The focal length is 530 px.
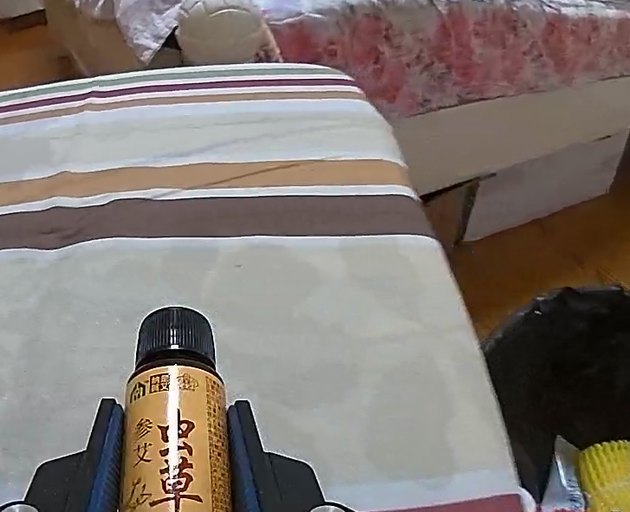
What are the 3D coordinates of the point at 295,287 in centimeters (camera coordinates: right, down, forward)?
(-0.8, 1.2, 21.3)

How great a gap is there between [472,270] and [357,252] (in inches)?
39.28

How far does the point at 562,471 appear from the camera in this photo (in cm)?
34.9

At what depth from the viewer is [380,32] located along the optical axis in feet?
2.201

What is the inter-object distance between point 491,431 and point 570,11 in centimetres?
95.4

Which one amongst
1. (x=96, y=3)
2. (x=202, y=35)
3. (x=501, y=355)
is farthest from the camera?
(x=96, y=3)

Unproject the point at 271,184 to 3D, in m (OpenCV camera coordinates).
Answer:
(-0.021, -0.035, 0.263)

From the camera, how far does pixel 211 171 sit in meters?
0.269

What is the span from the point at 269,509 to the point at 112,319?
0.435 feet

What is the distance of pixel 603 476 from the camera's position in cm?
32.2

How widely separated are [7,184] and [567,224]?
136.9 cm

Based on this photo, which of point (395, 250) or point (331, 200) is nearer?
point (395, 250)

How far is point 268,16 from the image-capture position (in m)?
0.585

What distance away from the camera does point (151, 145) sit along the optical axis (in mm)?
286

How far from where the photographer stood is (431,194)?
39.44 inches

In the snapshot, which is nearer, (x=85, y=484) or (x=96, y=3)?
(x=85, y=484)

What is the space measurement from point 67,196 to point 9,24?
2830mm

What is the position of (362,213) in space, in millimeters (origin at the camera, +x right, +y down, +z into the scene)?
(23, -20, 253)

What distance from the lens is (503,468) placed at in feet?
0.543

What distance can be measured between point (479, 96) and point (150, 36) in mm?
549

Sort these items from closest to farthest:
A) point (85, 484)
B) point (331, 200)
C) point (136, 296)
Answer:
point (85, 484)
point (136, 296)
point (331, 200)

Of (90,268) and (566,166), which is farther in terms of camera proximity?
(566,166)

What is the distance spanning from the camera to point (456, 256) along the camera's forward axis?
1.197m
